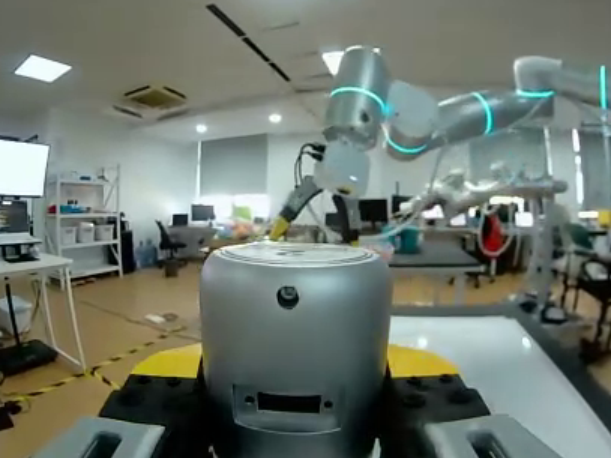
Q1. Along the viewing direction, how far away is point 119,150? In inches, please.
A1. I'd say 183 inches.

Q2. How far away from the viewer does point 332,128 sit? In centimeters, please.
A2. Its depth is about 50 centimeters.

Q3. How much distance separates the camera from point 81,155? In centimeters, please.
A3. 398 centimeters.

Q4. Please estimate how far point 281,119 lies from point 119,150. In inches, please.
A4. Best guess: 112 inches.

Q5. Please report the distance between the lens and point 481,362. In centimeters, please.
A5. 46 centimeters.

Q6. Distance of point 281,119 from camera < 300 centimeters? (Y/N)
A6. N.

